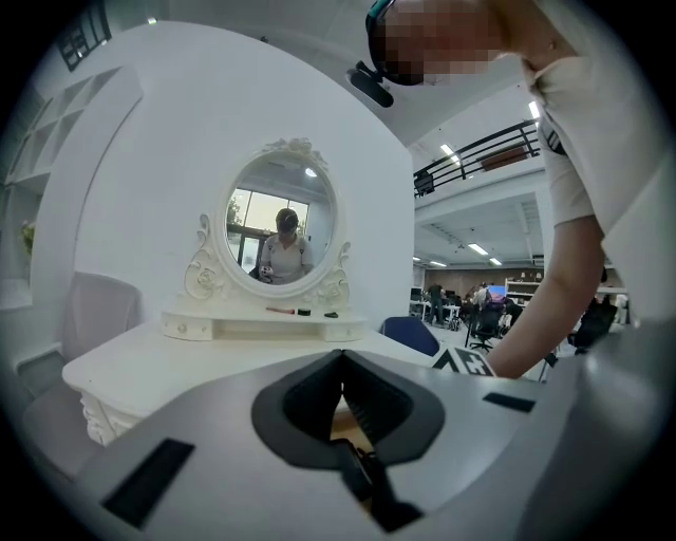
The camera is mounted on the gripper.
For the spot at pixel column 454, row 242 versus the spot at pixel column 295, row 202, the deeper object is the spot at pixel column 454, row 242.
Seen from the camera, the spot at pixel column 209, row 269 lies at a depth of 19.3 inches.
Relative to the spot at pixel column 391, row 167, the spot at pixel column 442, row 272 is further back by 163.4 inches.
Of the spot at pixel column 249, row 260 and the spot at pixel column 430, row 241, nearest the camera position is the spot at pixel column 249, row 260.
